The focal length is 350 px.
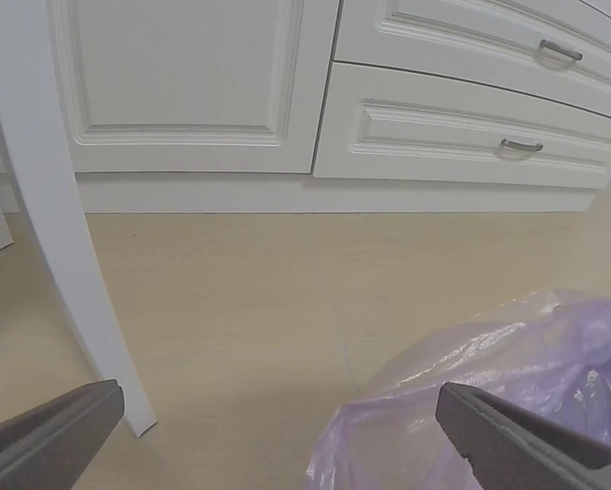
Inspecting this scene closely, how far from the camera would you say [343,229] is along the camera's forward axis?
594 millimetres

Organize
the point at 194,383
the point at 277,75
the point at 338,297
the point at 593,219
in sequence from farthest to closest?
1. the point at 593,219
2. the point at 338,297
3. the point at 277,75
4. the point at 194,383

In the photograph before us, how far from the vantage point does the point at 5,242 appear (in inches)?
16.61

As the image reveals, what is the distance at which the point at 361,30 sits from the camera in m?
0.40

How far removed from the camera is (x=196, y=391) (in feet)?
1.12

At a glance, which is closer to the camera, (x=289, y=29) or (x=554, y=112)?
(x=289, y=29)

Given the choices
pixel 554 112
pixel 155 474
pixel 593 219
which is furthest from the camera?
pixel 593 219

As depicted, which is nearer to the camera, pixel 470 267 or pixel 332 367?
pixel 332 367

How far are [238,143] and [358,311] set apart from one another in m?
0.29

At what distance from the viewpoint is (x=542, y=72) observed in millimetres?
485

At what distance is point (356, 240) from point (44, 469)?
54.2cm

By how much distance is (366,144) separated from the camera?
20.71 inches

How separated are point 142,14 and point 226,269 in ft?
1.15

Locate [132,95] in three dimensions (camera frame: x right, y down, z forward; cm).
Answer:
(-22.5, -19.4, 39.8)

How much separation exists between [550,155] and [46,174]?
2.636ft

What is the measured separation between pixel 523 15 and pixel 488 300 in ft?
1.44

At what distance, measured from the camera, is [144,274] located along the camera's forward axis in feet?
1.47

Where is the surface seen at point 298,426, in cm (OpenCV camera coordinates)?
(-0.5, 18.4, 33.5)

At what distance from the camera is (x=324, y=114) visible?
0.47 meters

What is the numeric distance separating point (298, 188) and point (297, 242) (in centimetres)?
9.0

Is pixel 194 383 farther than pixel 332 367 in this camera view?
No

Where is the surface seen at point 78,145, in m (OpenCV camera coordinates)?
(-0.321, -0.138, 0.421)

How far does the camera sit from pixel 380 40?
1.353ft
